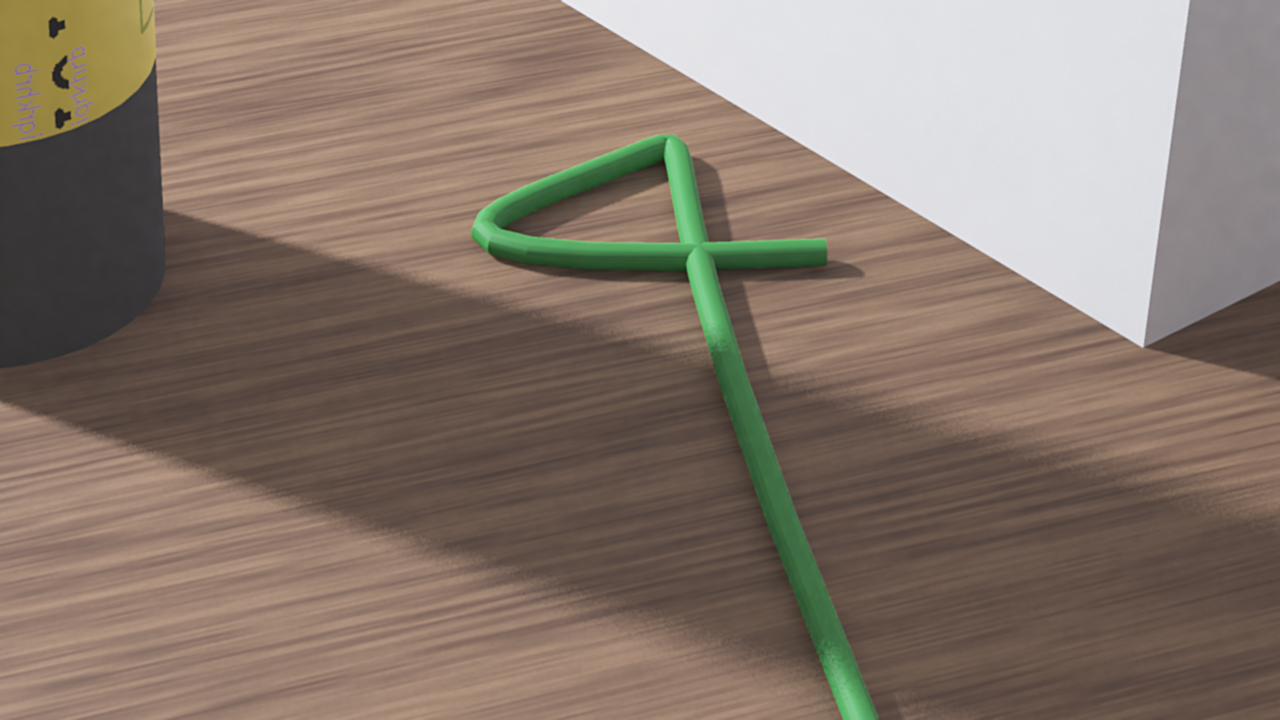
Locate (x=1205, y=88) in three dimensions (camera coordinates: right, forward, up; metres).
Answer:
(0.088, 0.549, 0.042)

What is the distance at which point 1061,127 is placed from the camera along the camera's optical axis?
568mm

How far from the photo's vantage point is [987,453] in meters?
0.545

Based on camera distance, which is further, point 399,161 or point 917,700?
point 399,161

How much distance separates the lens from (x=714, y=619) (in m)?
0.508

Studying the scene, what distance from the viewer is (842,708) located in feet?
1.598

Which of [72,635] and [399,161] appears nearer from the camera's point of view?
[72,635]

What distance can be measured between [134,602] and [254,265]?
0.092m

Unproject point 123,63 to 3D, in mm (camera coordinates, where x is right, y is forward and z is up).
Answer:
(-79, 543, 46)

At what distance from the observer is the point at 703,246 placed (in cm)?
58.4

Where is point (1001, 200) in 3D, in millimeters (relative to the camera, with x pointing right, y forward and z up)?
(60, 586, 26)

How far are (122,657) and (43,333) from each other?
0.077m

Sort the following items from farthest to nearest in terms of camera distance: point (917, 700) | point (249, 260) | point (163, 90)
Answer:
point (163, 90)
point (249, 260)
point (917, 700)

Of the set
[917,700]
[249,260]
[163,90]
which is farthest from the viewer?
[163,90]

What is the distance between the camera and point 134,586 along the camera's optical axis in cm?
51.0

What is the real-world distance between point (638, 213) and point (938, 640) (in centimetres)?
12.3

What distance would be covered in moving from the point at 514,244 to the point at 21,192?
0.283ft

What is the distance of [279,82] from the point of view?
2.081ft

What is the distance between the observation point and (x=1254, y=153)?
567 millimetres

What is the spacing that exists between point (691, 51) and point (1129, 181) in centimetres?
10.7

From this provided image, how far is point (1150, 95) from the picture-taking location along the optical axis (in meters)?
0.550

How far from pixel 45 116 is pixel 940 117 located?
0.496ft

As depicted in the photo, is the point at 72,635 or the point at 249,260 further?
the point at 249,260
